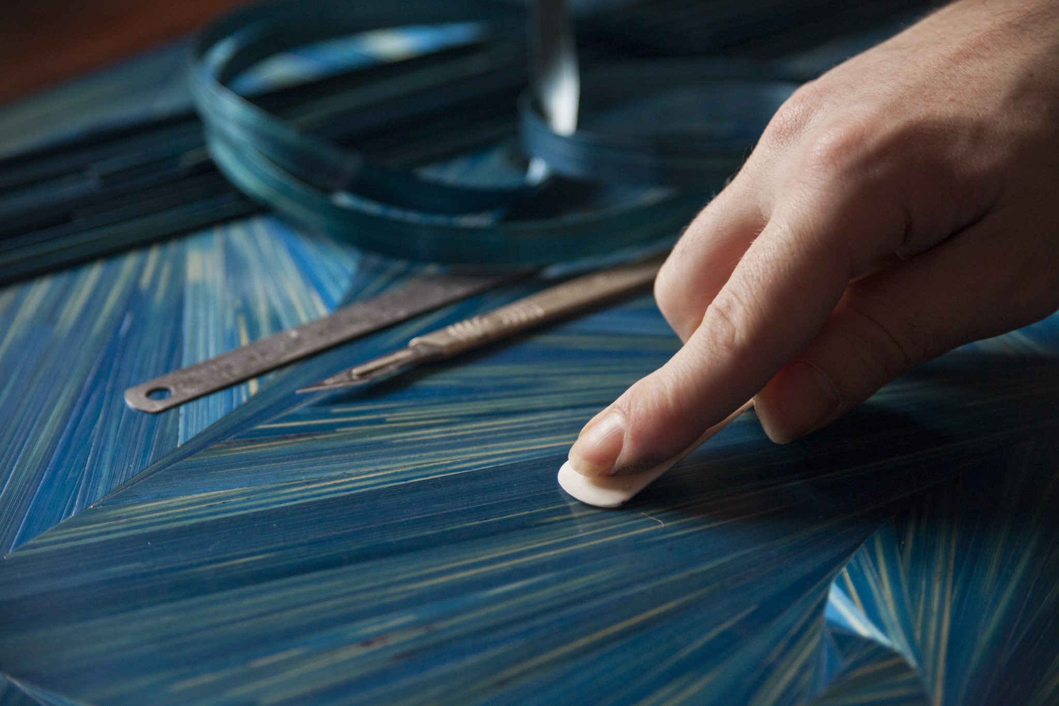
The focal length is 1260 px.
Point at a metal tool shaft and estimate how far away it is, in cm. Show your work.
Pixel: (309, 338)
Edges: (128, 404), (525, 271)
Size in pixels = √((525 − 128)² + (404 − 271)²) = 419 px
Real size ≈ 11.5 cm
Depth = focal length × real size ÷ size in pixels = 1260 × 11.5 ÷ 419 = 34.6 cm
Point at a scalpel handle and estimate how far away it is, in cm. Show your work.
Pixel: (540, 308)
Edges: (409, 346), (661, 266)
Size in pixels = √((661 − 409)² + (346 − 266)²) = 264 px
Real size ≈ 7.5 cm
Depth = focal length × real size ÷ size in pixels = 1260 × 7.5 ÷ 264 = 35.8 cm
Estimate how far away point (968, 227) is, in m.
0.284
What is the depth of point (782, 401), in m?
0.292
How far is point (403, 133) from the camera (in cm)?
47.1
